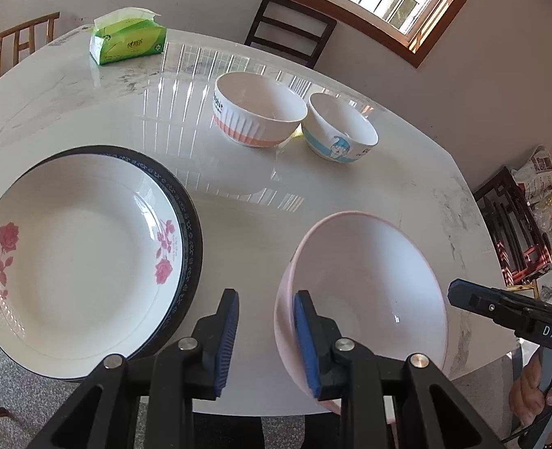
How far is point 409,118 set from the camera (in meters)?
1.283

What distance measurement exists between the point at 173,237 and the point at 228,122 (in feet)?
0.495

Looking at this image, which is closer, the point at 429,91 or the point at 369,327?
the point at 369,327

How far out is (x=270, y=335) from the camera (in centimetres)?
19.1

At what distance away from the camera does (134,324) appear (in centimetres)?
13.3

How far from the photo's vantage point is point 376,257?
8.00 inches

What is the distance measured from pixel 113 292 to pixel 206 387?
12.3 cm

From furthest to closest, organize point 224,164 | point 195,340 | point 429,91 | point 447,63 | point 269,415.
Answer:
point 429,91, point 447,63, point 224,164, point 269,415, point 195,340

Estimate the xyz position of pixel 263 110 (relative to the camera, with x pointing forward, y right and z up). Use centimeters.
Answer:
(32.3, -1.6, 15.9)

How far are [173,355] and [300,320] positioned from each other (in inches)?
2.19

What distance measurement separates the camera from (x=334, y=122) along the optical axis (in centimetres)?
36.9

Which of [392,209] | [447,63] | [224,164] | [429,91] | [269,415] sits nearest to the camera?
[269,415]

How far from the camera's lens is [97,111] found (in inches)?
9.43

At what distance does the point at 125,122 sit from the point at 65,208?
5.78 inches

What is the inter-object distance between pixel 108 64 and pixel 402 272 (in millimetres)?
528

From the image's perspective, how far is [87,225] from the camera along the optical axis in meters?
0.159

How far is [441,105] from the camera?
1172 millimetres

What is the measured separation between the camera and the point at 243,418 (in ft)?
0.511

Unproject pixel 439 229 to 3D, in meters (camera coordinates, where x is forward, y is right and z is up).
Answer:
(0.400, 0.307, -0.008)

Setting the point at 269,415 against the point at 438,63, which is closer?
the point at 269,415

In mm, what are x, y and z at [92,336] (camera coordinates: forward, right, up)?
(122, -121, -74)

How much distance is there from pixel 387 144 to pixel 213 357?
541mm

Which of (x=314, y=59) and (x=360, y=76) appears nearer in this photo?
(x=314, y=59)
